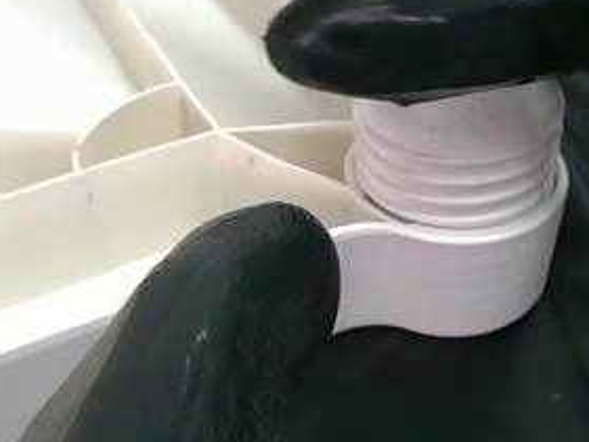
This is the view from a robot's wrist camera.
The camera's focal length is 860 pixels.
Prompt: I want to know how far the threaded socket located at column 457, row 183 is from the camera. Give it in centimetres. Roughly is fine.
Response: 18 centimetres

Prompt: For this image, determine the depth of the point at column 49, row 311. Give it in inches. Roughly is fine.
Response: 7 inches

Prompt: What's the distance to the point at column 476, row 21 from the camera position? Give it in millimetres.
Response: 139 millimetres

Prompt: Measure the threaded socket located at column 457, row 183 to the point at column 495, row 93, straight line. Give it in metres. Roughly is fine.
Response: 0.02 metres

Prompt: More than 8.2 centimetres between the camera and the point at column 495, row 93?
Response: yes

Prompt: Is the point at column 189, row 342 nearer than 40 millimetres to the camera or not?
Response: no

